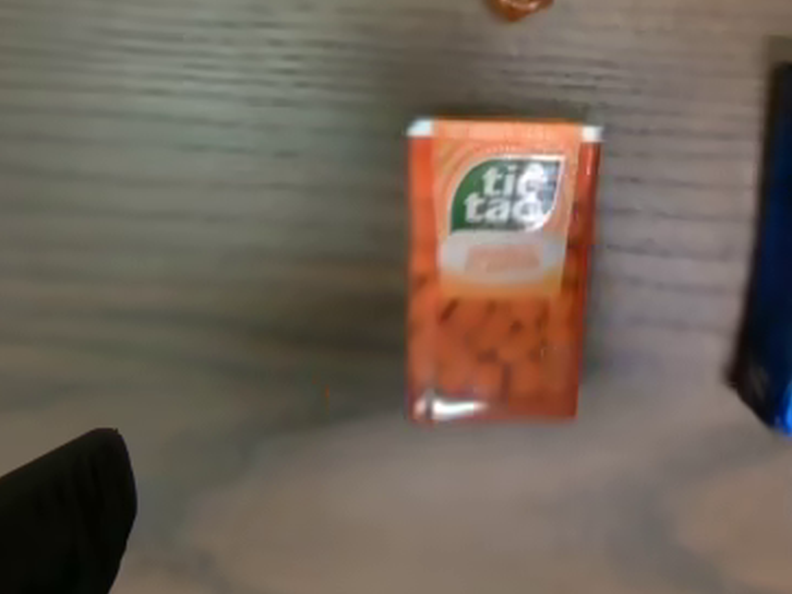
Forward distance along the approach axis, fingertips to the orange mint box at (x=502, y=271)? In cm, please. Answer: 4.5 cm
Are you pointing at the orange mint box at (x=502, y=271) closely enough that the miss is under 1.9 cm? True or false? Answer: true
